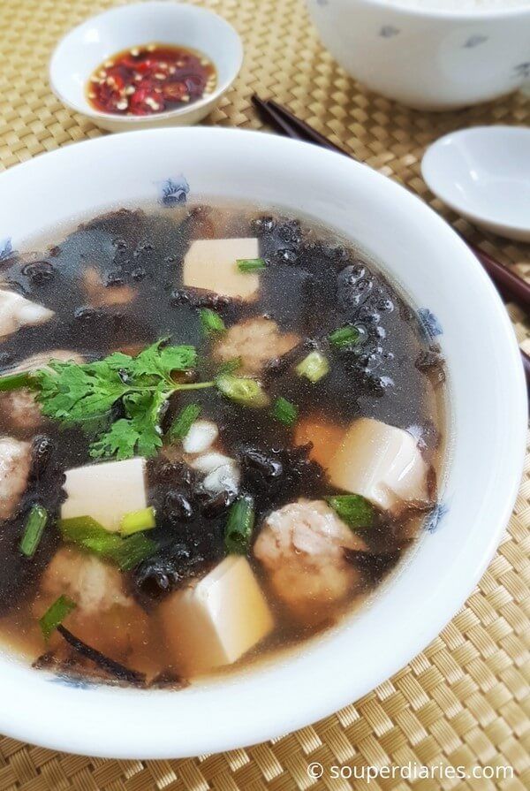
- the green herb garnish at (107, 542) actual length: 27 mm
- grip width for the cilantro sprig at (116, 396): 31 mm
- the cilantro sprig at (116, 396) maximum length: 52 mm
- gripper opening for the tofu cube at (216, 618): 24 mm
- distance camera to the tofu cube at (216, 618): 285 mm
